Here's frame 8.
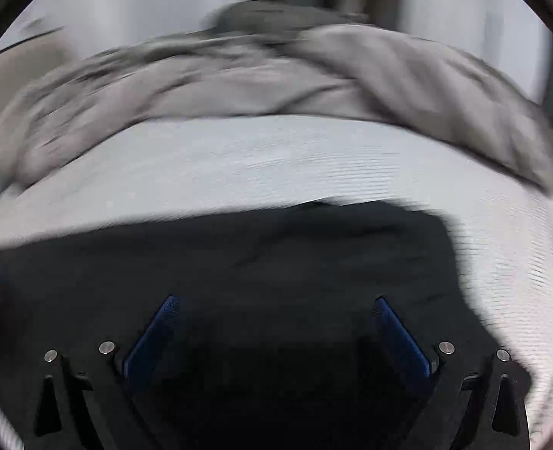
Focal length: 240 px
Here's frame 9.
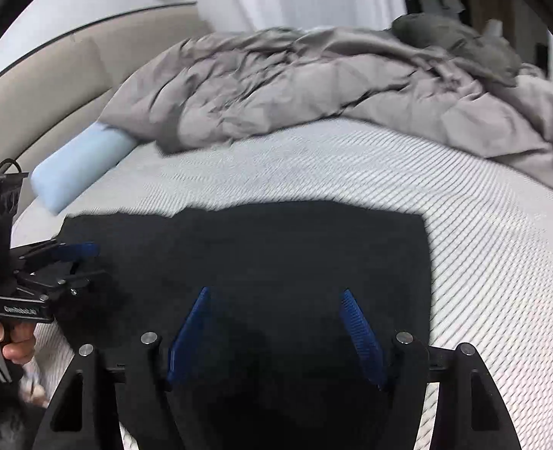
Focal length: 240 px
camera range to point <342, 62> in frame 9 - 40 cm
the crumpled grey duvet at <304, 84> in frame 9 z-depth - 43 cm
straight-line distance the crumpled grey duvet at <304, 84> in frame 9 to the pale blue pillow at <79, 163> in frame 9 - 65 cm
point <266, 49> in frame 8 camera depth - 38 cm
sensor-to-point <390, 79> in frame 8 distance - 30 cm
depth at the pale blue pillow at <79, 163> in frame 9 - 49 cm
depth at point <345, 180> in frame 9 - 30 cm
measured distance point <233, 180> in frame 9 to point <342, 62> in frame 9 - 35 cm
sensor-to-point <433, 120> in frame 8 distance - 30 cm
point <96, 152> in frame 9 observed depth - 53 cm
